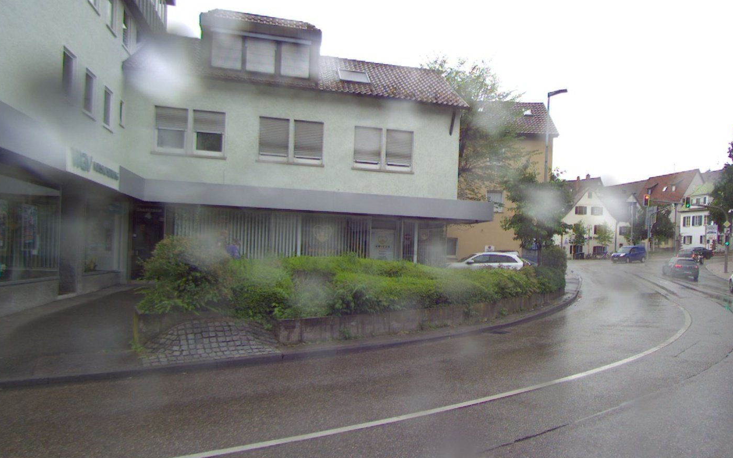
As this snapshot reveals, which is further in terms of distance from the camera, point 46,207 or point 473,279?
point 46,207

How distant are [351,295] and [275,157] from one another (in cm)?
952

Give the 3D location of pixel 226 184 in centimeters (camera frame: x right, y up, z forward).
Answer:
(-444, 135, 1720)

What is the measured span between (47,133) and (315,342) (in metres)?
6.23

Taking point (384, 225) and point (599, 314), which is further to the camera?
point (384, 225)

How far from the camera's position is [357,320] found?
9.89 m

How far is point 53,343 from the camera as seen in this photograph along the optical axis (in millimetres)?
8376

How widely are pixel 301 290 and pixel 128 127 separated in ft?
37.5

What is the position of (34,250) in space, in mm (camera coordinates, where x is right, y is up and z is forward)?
(-8152, -532, 13684)

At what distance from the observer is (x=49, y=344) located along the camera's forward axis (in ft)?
27.4

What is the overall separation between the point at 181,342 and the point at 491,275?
27.7ft

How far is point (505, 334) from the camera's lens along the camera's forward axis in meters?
13.4

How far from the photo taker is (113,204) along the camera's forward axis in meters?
17.2

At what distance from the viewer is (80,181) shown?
14062mm

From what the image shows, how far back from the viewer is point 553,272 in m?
18.4

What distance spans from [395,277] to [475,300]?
96.7 inches

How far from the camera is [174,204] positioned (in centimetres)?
1816

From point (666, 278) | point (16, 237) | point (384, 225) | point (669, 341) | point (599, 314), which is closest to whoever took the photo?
point (669, 341)

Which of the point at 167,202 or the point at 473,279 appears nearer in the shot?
the point at 473,279

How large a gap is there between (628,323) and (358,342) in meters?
6.62

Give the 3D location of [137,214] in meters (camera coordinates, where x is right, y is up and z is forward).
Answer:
(-8.43, 0.49, 20.22)

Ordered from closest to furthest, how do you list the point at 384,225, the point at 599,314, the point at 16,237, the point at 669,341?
the point at 669,341 → the point at 16,237 → the point at 599,314 → the point at 384,225

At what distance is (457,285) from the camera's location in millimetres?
11882
